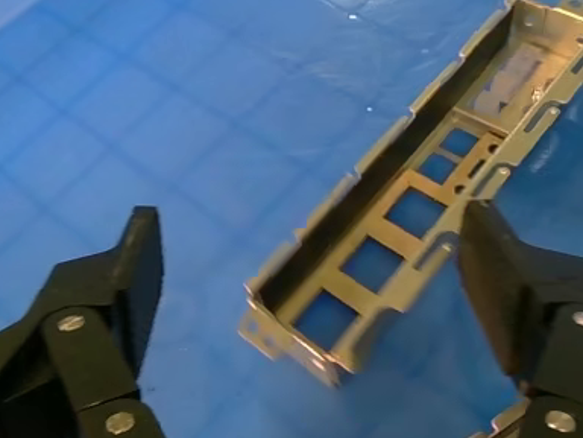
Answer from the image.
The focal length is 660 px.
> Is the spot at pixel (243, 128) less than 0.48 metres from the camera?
yes
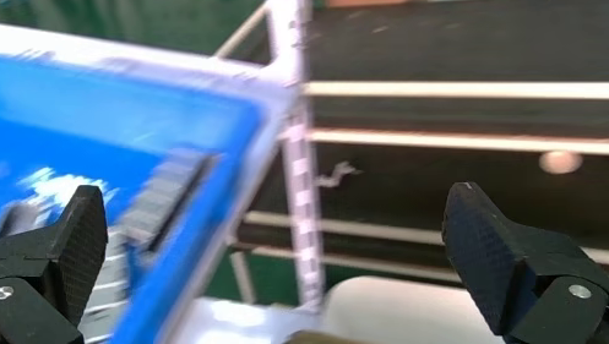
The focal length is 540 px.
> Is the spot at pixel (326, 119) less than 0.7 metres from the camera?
no
